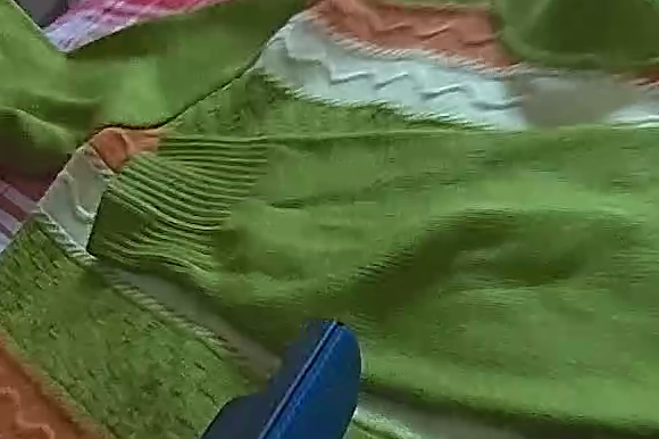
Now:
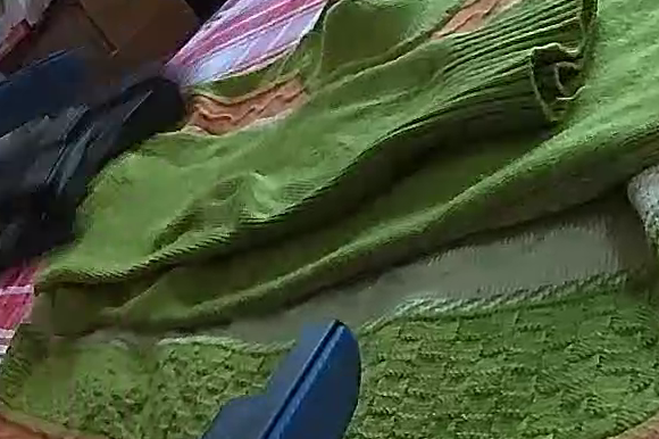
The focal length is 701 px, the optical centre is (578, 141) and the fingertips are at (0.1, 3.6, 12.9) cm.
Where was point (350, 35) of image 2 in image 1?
[598, 16]
